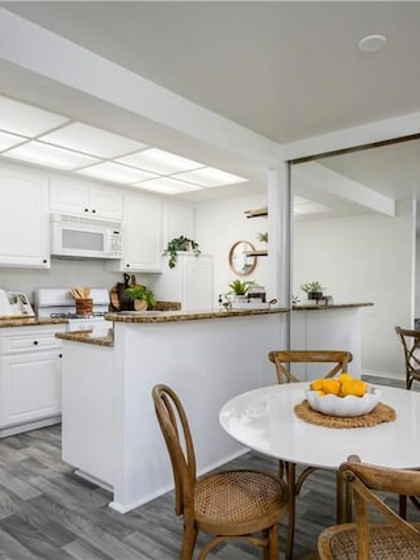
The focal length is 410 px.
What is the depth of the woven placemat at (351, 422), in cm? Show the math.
Edges: (294, 414), (396, 415)
Physical size ≈ 38.8 cm
Size in the image = √((396 - 294)² + (415 - 414)²) = 102 px
Depth = focal length × physical size / size in the image = 410 × 38.8 / 102 = 156.0 cm
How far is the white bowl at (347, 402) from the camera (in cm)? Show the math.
Edges: (306, 400), (380, 399)
Physical size ≈ 28.3 cm
Size in the image = √((380 - 306)² + (400 - 399)²) = 74 px
Depth = focal length × physical size / size in the image = 410 × 28.3 / 74 = 156.8 cm
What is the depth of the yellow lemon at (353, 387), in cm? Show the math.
Edges: (340, 387), (367, 387)
Physical size ≈ 10.3 cm
Size in the image = 367 - 340 = 27 px
Depth = focal length × physical size / size in the image = 410 × 10.3 / 27 = 156.4 cm
